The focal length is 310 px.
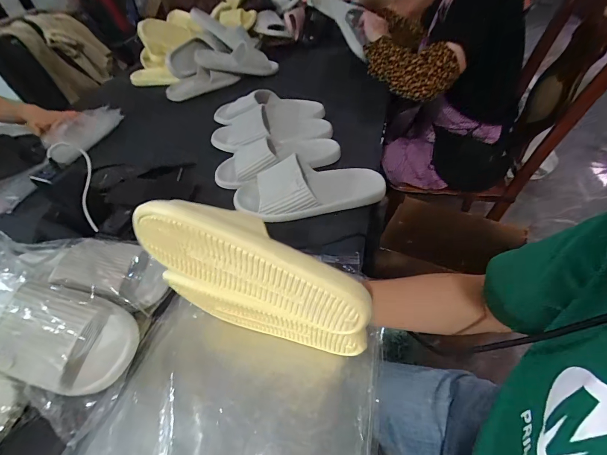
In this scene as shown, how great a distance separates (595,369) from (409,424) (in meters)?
0.359

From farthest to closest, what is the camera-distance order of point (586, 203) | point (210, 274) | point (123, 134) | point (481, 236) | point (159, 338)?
point (586, 203) → point (481, 236) → point (123, 134) → point (159, 338) → point (210, 274)

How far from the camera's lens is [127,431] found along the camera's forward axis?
33.8 cm

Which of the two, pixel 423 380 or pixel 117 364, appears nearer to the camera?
pixel 117 364

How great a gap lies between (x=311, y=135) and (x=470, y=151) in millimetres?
654

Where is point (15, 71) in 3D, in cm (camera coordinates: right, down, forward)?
(-110.2, -60.0, 119.2)

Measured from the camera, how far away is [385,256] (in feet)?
3.303

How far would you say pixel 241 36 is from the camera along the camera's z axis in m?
1.058

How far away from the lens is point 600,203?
2.026 metres

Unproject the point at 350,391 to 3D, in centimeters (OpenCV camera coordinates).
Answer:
(5.4, 18.8, 35.5)

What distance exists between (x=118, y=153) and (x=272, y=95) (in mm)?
612

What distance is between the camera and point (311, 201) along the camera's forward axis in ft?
1.792

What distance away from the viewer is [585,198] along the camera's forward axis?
2.006 meters

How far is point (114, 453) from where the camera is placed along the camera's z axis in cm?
32.3

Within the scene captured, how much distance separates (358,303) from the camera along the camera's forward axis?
10.82 inches

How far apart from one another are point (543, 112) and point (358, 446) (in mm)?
1256

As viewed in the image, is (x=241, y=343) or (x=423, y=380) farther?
(x=423, y=380)

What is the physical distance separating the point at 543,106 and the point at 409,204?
0.554m

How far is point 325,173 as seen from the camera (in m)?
0.596

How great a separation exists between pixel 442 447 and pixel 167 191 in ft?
2.228

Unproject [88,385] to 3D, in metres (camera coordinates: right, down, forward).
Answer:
(-0.243, 0.179, 0.352)

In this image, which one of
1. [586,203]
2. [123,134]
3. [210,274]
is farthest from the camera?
[586,203]

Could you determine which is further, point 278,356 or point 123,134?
point 123,134
